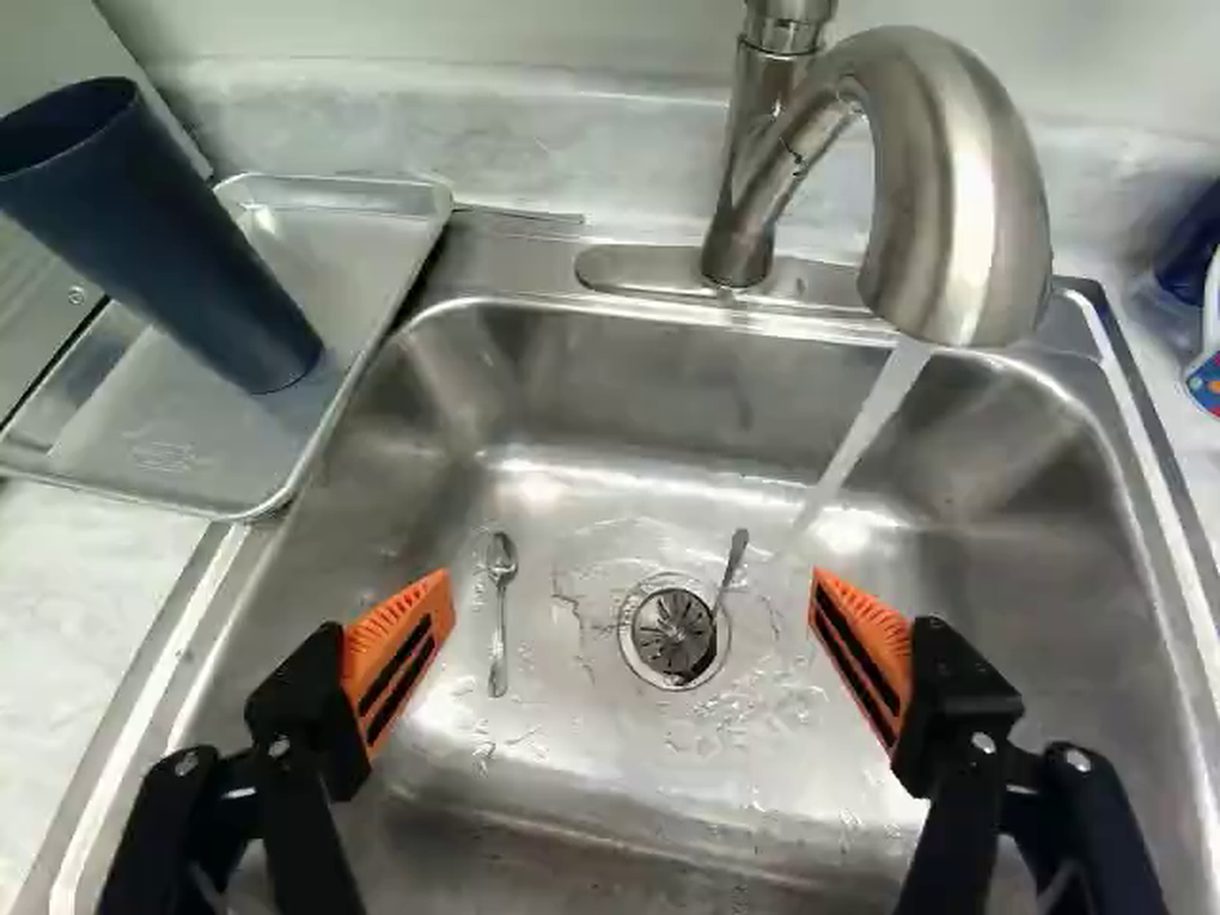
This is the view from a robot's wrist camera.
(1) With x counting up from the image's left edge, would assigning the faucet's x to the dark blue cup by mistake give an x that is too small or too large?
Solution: Too large.
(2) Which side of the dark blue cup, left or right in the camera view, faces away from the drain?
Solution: Left.
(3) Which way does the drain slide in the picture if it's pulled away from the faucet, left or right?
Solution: Left.
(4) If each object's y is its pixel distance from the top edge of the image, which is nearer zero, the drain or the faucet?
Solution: The faucet.
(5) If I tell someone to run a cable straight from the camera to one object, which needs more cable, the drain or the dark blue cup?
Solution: The drain.
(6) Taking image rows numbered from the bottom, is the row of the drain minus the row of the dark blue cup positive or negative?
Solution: Negative.
